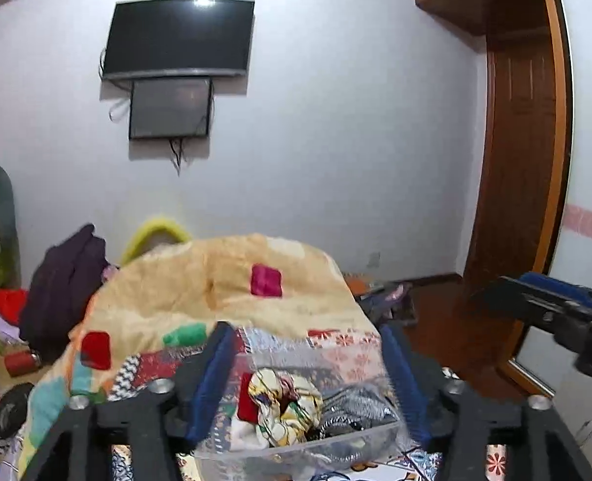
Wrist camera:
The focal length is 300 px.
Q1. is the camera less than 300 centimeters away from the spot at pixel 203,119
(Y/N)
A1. Y.

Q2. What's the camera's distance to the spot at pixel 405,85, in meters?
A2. 1.627 meters.

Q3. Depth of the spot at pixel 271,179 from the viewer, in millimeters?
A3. 1560 millimeters.

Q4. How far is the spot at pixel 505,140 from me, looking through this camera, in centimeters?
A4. 166.6 centimeters.

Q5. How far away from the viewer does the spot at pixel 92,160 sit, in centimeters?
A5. 122.4 centimeters.

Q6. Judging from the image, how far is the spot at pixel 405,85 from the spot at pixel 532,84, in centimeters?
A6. 92.6 centimeters.

